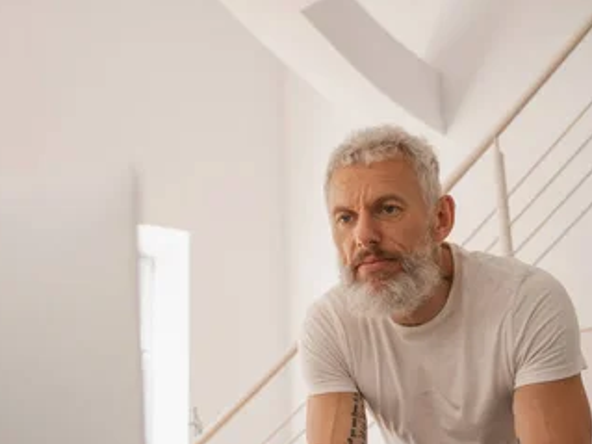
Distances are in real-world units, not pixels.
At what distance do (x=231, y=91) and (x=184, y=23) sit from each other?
504mm

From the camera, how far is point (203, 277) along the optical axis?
4.57m

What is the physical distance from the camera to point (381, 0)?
179 inches

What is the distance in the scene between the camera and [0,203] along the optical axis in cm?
52

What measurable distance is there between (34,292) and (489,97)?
345cm

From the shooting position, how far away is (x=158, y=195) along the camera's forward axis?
4.53 meters

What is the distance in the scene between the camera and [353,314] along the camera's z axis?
167 centimetres

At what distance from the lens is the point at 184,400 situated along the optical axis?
4351 mm

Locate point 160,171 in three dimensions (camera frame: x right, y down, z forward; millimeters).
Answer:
(-782, -290, 4591)

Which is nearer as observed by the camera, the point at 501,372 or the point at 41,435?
the point at 41,435

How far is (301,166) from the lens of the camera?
16.3 ft

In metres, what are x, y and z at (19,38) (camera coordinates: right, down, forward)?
(-1.51, -1.01, 4.33)

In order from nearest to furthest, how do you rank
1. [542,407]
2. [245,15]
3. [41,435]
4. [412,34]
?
[41,435] → [542,407] → [245,15] → [412,34]

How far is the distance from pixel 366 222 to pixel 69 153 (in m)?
2.99

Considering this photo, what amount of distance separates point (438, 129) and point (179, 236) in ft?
5.24

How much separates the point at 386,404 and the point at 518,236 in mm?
1970

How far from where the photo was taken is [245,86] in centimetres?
512

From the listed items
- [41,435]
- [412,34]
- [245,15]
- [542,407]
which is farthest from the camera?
[412,34]

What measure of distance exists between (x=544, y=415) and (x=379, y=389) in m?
0.33

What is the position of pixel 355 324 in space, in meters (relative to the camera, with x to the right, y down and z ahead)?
(0.12, 0.21, 1.66)

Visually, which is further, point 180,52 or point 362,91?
point 180,52

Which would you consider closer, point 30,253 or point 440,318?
point 30,253

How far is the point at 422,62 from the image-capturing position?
13.2 ft
